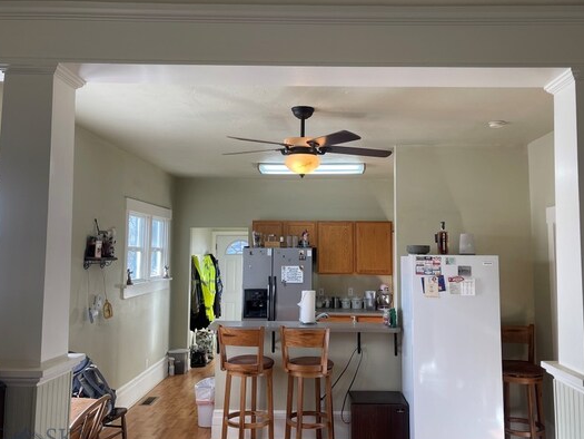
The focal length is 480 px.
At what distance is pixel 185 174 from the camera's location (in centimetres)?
659

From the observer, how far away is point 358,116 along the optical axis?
357 centimetres

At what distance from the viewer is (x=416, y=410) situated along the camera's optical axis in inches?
142

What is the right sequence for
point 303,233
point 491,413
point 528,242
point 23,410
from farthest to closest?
point 303,233 → point 528,242 → point 491,413 → point 23,410

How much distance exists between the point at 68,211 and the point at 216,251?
571cm

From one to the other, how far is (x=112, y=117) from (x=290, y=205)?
3.34 metres

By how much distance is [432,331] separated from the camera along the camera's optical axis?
11.9 feet

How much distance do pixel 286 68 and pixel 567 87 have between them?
3.99 feet

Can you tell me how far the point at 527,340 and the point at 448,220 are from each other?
3.99ft

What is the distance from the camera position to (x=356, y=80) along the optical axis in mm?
2114

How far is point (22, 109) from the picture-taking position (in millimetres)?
1991

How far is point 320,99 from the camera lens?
3168 mm

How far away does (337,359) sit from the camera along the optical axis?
13.7 ft

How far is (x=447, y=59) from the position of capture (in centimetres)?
194

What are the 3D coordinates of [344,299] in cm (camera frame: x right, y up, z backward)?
(72, -109, -657)

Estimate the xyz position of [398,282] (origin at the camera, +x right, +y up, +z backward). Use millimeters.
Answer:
(998, -584, -4427)

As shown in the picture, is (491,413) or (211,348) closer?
(491,413)

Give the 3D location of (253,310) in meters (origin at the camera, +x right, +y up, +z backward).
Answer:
(-0.48, -1.12, -5.97)

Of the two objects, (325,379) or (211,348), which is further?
(211,348)

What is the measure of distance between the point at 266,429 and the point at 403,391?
1216 mm

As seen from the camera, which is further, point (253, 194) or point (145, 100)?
point (253, 194)

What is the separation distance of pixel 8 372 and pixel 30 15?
1429mm

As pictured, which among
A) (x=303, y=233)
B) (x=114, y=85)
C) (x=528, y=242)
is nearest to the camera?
(x=114, y=85)
